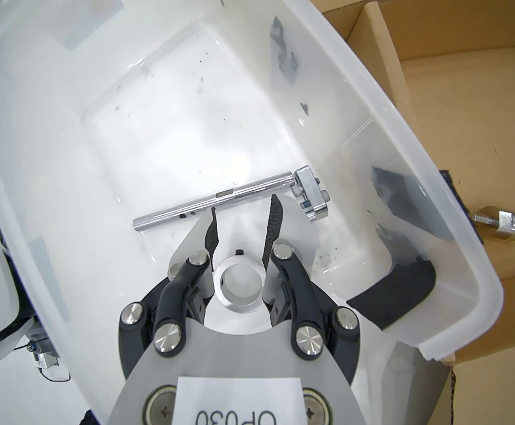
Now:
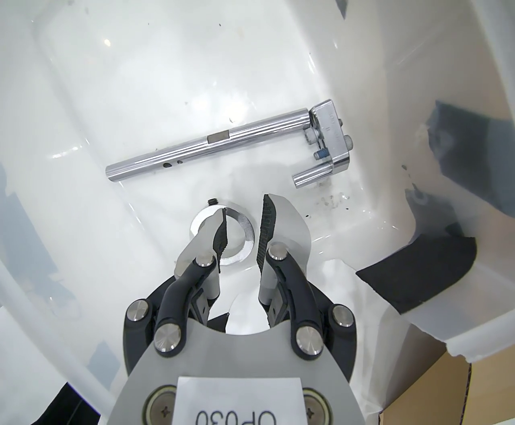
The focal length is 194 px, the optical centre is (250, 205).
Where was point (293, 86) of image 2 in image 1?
[280, 156]
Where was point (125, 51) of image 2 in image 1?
[156, 135]
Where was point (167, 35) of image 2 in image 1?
[188, 124]
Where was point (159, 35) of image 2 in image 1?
[182, 124]
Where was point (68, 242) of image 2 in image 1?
[87, 288]
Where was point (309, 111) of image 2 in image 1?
[292, 173]
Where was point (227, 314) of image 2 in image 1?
hidden
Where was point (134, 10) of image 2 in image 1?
[164, 107]
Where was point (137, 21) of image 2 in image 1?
[166, 114]
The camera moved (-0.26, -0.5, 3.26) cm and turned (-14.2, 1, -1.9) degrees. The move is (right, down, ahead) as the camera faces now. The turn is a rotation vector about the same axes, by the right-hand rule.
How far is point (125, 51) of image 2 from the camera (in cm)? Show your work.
Match in image 1: (156, 135)
Lens distortion: too large to triangulate
Depth ≈ 13.7 cm
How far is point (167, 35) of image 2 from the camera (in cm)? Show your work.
Match in image 1: (188, 124)
Lens distortion: too large to triangulate
Depth ≈ 13.0 cm
